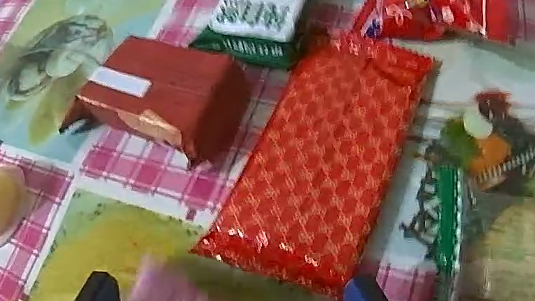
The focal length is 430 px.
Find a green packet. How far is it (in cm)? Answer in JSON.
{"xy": [260, 8], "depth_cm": 18.5}
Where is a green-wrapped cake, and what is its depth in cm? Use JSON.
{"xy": [528, 267], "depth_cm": 11.2}
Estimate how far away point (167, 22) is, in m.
0.232
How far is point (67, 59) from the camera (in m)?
0.238
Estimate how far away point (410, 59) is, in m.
0.178
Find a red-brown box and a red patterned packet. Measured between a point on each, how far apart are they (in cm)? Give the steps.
Red-brown box: at (164, 99), depth ≈ 17.2 cm
Red patterned packet: at (317, 162), depth ≈ 15.9 cm
Difference in the image plane ≈ 6.5 cm
Depth difference = 17.2 − 15.9 = 1.3 cm
Total distance = √(difference in the image plane² + depth difference²) = √(6.5² + 1.3²) = 6.6 cm
